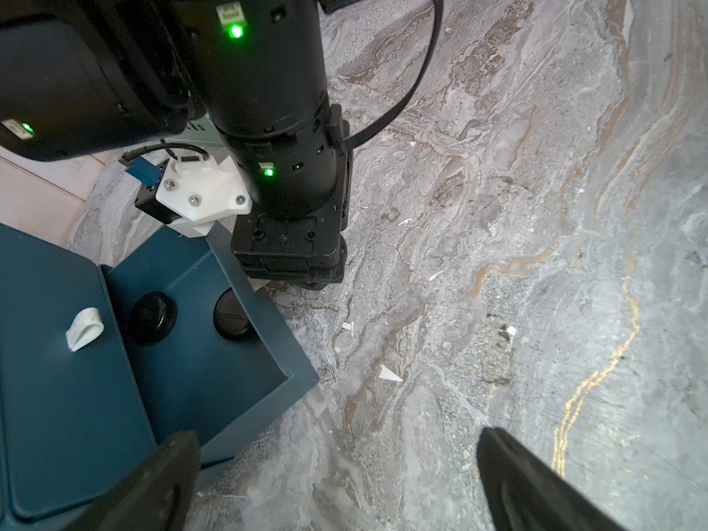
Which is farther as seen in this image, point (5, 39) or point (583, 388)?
point (583, 388)

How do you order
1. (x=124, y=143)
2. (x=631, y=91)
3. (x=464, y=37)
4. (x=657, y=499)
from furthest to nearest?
(x=464, y=37), (x=631, y=91), (x=657, y=499), (x=124, y=143)

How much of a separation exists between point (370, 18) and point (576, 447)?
1.456 feet

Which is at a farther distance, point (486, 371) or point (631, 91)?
point (631, 91)

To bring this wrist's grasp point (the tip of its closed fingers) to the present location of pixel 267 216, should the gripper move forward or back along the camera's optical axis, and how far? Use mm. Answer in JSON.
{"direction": "forward", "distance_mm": 78}

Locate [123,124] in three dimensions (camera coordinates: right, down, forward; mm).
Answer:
(-77, -44, 96)

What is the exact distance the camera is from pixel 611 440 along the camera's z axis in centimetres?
18.6

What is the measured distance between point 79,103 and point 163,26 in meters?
0.035

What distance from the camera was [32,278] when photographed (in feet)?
0.593

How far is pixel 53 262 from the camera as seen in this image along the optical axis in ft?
0.672

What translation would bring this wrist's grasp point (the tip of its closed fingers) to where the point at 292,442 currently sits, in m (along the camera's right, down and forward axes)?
(-0.044, 0.079, 0.136)

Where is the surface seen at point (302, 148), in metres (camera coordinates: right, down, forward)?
(-0.024, -0.048, 0.132)

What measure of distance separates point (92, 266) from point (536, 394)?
352 millimetres

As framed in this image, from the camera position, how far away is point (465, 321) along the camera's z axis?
9.02 inches

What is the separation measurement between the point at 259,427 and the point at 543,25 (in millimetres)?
422

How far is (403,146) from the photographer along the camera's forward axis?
0.295 m

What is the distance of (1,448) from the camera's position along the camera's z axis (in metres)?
0.115

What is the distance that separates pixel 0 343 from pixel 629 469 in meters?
0.351

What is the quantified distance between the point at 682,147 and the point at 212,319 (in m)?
0.398

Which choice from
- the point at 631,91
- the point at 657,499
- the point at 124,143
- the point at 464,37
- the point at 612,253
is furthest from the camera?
the point at 464,37

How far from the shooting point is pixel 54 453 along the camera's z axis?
12.9cm

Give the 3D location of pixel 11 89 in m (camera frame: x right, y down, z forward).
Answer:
(-0.101, -0.049, 0.083)

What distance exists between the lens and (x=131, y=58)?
8.9 centimetres

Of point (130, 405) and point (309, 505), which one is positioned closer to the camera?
point (130, 405)

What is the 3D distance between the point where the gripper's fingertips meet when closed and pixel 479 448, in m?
0.045

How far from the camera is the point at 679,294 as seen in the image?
0.666 feet

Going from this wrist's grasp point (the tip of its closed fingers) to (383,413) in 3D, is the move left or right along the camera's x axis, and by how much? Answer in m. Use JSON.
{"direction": "right", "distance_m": 0.027}
